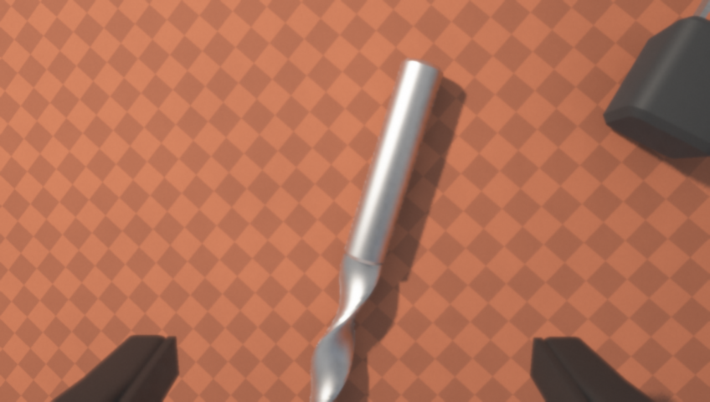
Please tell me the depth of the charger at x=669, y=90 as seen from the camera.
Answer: The estimated depth of the charger at x=669, y=90 from the camera is 12.6 cm.
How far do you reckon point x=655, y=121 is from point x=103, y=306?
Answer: The segment joining point x=655, y=121 and point x=103, y=306 has a length of 18.1 cm.
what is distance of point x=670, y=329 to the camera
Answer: From the lens, point x=670, y=329 is about 15.5 cm away.
